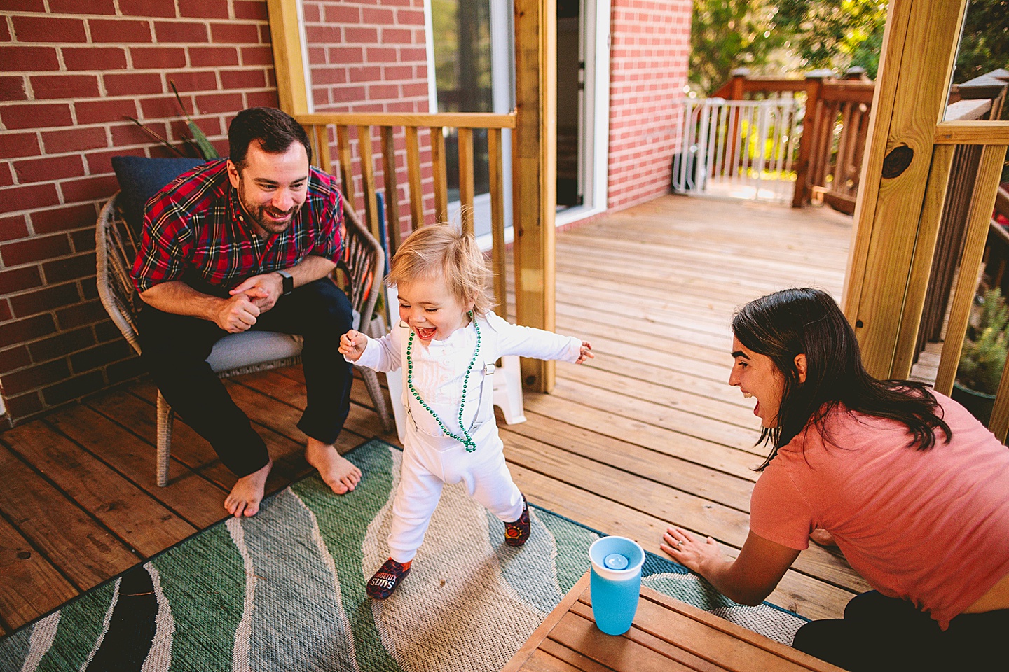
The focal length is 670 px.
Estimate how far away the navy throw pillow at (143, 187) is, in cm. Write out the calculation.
Opposite edges: (111, 160), (205, 161)
True span: about 32.4 cm
Span in the image = sqrt((205 - 111)^2 + (161 - 160)^2) = 94 px
Distance from the camera = focal length * true span / span in the image = 670 * 32.4 / 94 = 230.9 cm
